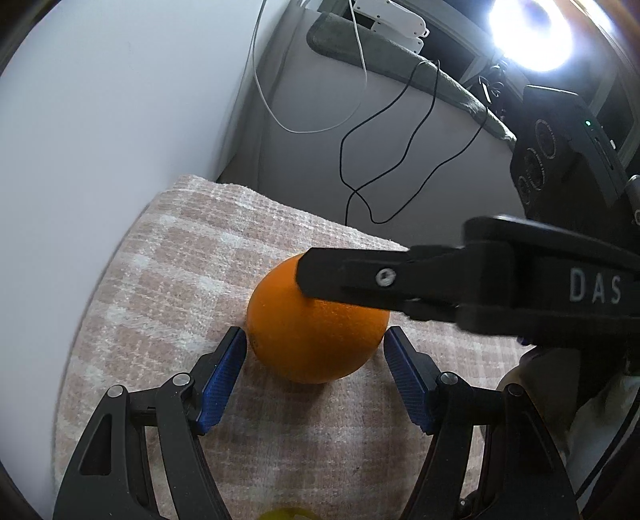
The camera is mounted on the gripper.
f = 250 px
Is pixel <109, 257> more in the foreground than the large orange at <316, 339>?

No.

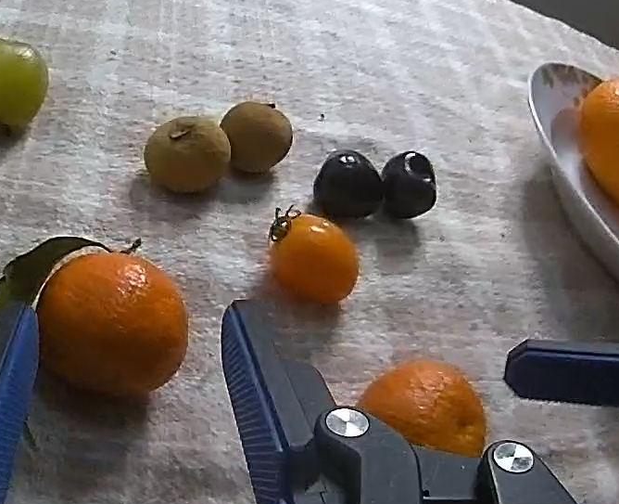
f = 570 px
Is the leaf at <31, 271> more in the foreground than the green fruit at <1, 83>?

Yes.

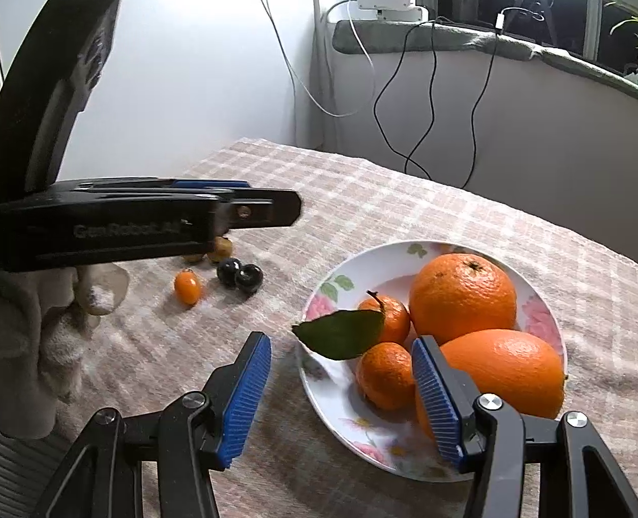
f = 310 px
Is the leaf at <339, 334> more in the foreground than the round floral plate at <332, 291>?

Yes.

